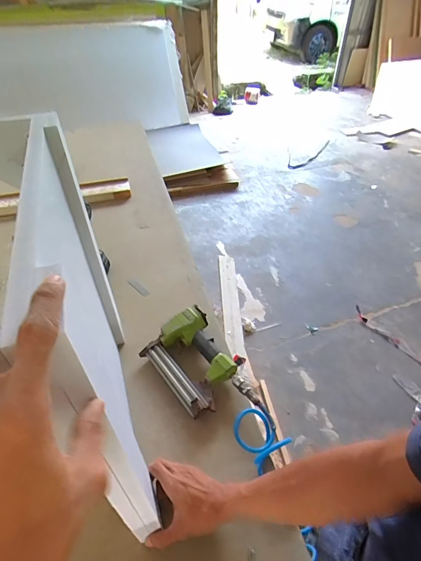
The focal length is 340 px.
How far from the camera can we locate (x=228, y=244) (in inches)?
90.85

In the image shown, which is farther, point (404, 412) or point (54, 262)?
point (404, 412)

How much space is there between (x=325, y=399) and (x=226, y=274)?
74.4cm

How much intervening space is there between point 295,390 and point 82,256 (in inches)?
47.89

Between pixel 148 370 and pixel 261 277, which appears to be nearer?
pixel 148 370

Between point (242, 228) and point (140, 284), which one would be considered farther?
point (242, 228)

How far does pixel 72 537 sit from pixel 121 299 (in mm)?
785

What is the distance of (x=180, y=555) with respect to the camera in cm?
51.1

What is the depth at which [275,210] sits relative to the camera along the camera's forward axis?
8.562ft

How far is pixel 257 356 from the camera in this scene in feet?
5.424

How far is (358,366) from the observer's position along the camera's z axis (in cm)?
159.6

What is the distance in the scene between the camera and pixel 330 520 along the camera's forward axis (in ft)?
1.342

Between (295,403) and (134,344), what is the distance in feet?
3.058

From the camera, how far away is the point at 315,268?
2057 millimetres

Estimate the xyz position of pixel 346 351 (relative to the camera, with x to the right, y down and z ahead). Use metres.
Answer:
(0.665, 0.350, 1.663)

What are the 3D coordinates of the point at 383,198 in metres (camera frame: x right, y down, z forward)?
(1.281, -0.610, 2.508)

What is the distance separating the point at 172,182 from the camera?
2.782 m

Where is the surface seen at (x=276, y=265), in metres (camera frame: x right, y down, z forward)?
(0.409, -0.096, 2.108)

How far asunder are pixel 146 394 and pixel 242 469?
232 millimetres

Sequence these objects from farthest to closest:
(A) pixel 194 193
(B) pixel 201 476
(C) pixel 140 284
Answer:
(A) pixel 194 193 > (C) pixel 140 284 > (B) pixel 201 476

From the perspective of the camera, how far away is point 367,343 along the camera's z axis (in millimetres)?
1674

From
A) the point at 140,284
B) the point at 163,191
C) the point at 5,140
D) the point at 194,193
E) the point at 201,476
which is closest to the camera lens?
the point at 5,140

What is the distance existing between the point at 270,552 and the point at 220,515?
10.2 centimetres
